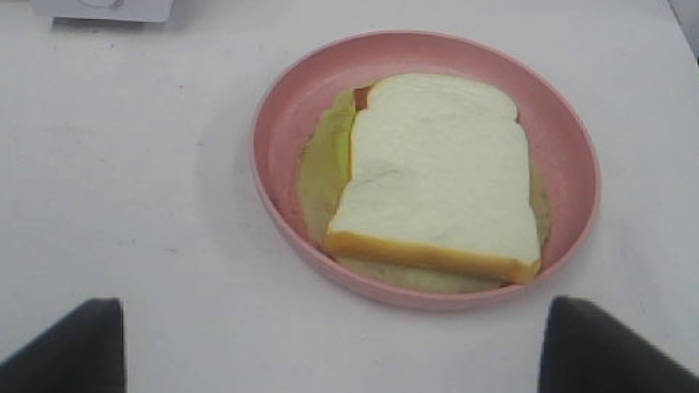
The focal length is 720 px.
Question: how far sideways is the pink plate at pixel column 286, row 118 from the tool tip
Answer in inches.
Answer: left by 1.0 inches

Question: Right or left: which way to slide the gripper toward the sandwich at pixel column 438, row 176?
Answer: right

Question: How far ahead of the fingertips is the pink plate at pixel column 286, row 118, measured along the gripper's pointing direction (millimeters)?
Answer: 345 millimeters

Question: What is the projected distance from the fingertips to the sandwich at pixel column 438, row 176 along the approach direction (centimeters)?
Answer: 26.2 centimeters

